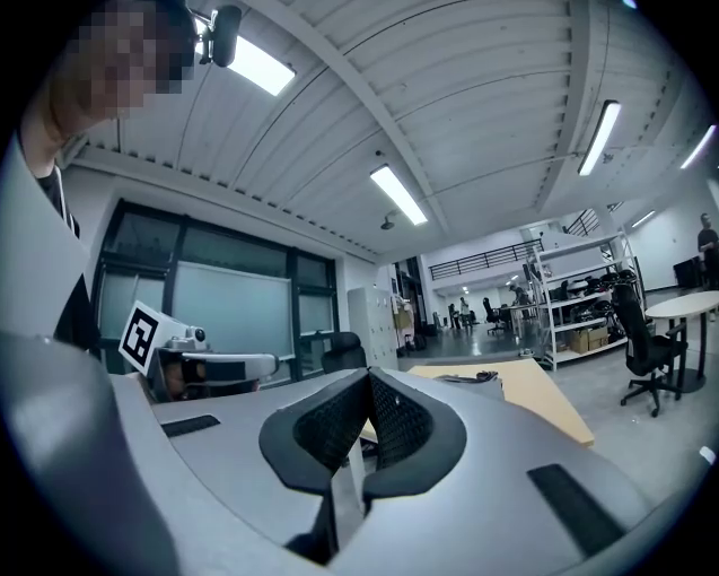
Roughly how far is the spot at (257,223) from the spot at (259,149) in the actual scene? Give it in feet. Number only.
=> 3.4
Is the spot at (373,157) nearer the camera than the spot at (235,217), or is it the reverse?
=> spot at (373,157)
Which is further into the scene, the spot at (401,169) or the spot at (259,149)?
=> spot at (401,169)
